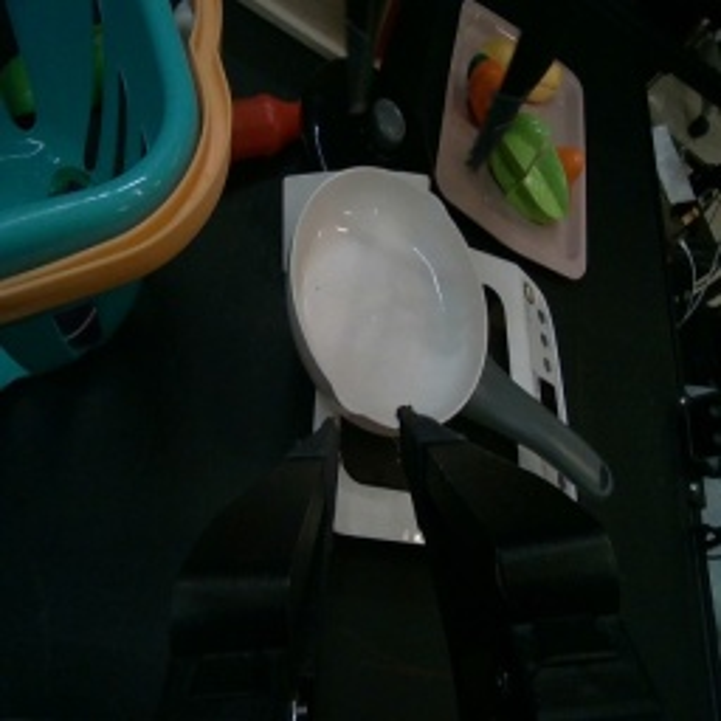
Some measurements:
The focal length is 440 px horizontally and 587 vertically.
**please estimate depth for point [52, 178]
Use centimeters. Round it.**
25 cm.

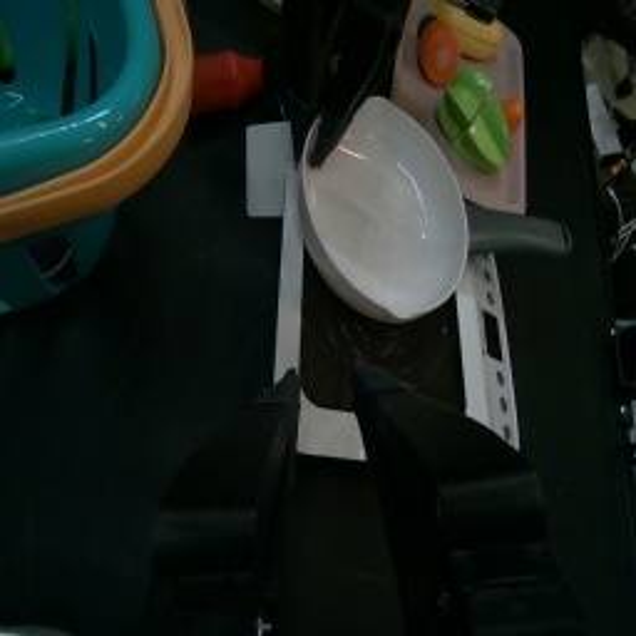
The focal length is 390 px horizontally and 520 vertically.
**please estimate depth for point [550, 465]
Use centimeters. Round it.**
30 cm.

